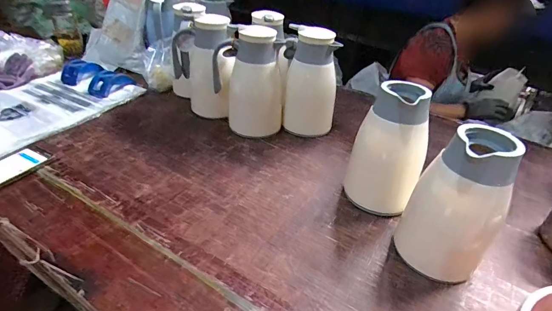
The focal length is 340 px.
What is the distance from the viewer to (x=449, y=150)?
19.50 inches

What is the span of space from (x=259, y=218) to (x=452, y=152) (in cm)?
33.8

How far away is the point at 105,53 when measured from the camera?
3.709 feet

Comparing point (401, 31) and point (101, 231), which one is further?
point (401, 31)

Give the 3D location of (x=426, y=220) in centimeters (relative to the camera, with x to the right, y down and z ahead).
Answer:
(23.8, 10.3, 53.8)

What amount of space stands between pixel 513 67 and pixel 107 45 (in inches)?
67.69

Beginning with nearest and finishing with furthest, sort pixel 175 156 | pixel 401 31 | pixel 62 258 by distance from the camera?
pixel 62 258, pixel 175 156, pixel 401 31

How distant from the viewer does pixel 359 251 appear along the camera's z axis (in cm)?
58.0

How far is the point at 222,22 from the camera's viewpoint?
81.9cm

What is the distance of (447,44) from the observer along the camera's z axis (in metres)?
1.281

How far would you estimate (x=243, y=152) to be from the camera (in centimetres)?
78.6

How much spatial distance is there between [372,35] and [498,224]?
1.653m

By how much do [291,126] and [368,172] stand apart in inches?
10.76

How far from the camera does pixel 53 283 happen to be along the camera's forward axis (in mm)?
490

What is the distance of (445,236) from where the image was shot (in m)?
0.529

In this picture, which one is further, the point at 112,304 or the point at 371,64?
the point at 371,64

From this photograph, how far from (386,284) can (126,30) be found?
42.53 inches

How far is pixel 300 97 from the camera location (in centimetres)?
82.2

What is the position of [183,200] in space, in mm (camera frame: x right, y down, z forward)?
(-177, 86, 645)

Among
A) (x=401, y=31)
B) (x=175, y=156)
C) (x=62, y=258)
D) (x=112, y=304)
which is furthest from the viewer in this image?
(x=401, y=31)

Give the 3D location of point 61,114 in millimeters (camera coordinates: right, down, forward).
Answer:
(-535, -101, 847)

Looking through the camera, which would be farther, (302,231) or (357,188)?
(357,188)

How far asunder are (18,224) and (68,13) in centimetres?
82.4
